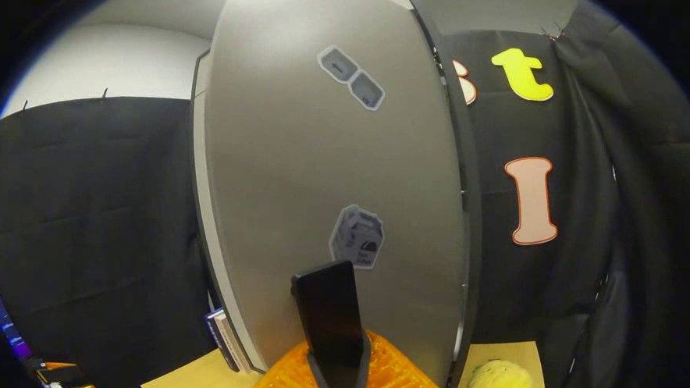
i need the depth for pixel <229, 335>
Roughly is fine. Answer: 55 cm.
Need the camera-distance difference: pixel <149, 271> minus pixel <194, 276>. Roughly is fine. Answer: -15 cm.
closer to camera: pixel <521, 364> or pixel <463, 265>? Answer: Pixel <463, 265>.
